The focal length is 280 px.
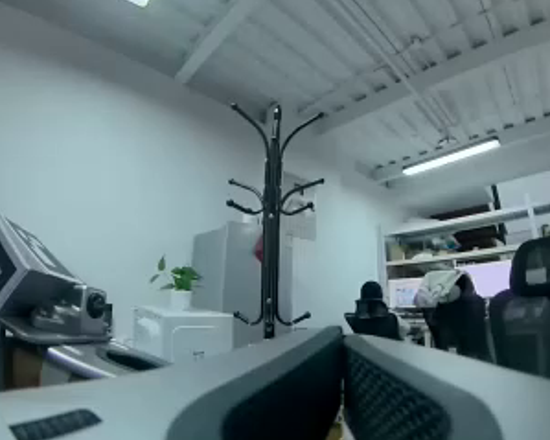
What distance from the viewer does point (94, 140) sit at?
176.0 cm

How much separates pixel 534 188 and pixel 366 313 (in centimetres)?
348.4

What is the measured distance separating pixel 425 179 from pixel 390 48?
92.60 inches

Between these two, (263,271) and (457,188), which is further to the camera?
(457,188)

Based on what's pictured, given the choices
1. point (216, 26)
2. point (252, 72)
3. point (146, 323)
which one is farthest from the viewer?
point (252, 72)

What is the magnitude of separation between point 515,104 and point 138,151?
3.457 meters

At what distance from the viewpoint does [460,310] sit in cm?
143.1

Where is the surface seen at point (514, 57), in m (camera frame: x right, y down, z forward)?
(1.688, -1.193, 1.332)

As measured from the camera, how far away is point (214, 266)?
170.2 centimetres

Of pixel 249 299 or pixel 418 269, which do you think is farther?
pixel 418 269

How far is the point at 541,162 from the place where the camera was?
2.271 metres

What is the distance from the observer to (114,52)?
1.873 meters

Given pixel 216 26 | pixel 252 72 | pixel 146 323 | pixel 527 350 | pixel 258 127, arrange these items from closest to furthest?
pixel 527 350 < pixel 258 127 < pixel 146 323 < pixel 216 26 < pixel 252 72

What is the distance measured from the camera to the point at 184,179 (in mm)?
2121

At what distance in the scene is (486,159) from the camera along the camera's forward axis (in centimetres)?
283.2

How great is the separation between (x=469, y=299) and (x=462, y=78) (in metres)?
1.687

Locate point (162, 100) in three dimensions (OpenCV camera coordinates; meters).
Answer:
(-0.916, -0.917, 2.086)

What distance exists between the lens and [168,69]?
2.143 m

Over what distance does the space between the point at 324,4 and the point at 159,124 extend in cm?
147.0

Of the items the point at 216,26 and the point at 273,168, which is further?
the point at 216,26

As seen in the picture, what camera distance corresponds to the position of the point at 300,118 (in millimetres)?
2721

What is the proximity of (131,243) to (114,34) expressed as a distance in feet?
5.278

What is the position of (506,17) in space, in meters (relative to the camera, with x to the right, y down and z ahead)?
(1.532, -1.421, 1.188)
